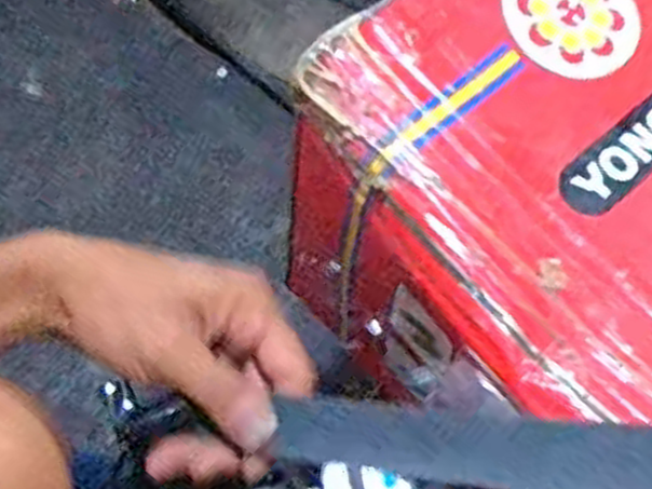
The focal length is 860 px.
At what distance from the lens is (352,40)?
1.277 ft

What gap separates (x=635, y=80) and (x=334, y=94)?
14.2 cm

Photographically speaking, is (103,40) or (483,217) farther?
(103,40)

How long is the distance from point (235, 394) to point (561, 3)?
0.782 ft

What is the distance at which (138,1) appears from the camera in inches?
41.52

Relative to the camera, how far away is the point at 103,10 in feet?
3.43

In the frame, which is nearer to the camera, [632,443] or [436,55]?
[632,443]

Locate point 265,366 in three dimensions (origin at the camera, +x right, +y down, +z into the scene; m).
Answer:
(-0.026, 0.052, 0.366)

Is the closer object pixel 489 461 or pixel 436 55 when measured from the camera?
pixel 489 461

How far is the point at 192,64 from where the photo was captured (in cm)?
104.8

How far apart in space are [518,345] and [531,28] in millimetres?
151

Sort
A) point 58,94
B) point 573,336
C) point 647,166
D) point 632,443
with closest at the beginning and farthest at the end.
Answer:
point 632,443
point 573,336
point 647,166
point 58,94

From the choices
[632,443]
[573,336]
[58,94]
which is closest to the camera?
[632,443]

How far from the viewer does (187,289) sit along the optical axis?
1.159ft

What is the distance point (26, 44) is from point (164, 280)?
2.506 feet

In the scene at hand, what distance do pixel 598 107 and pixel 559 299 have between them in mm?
97

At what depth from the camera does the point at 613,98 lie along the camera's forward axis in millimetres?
409

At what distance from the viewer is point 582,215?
383 mm

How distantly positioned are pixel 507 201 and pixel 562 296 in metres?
0.05

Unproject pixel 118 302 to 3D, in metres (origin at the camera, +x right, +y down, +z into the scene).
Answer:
(-0.086, 0.024, 0.346)

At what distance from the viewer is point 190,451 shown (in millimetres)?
354

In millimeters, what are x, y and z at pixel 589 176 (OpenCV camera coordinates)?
(114, -29, 392)

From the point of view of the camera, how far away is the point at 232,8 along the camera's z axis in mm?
1103
